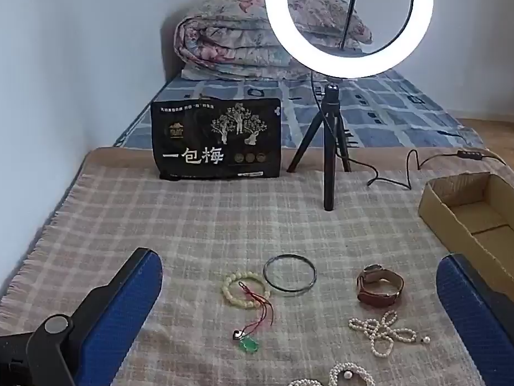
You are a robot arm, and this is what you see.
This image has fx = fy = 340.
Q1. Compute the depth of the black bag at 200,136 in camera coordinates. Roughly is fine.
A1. 59 centimetres.

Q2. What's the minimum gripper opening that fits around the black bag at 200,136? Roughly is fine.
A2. 14 centimetres.

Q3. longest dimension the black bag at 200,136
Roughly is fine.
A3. 23 centimetres.

